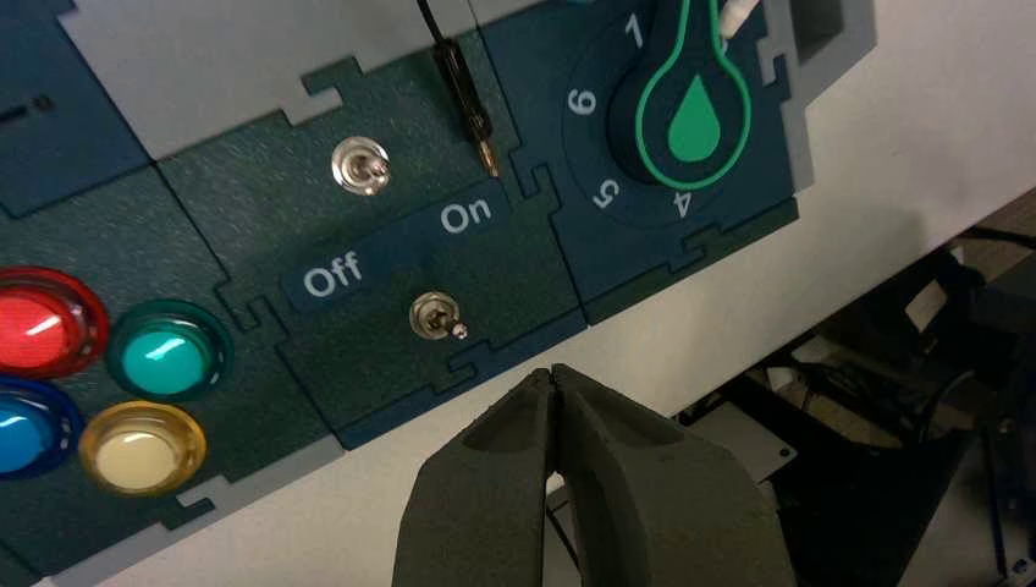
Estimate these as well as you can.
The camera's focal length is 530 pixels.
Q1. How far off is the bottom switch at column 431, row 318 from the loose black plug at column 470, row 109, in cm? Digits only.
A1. 6.9

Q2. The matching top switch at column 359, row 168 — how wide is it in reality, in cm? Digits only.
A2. 1.7

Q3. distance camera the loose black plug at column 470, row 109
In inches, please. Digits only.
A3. 5.9

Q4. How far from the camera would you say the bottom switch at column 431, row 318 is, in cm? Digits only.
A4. 17.9

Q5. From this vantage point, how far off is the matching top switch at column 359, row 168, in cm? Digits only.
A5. 16.0

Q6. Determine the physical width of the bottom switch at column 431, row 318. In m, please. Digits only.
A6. 0.016

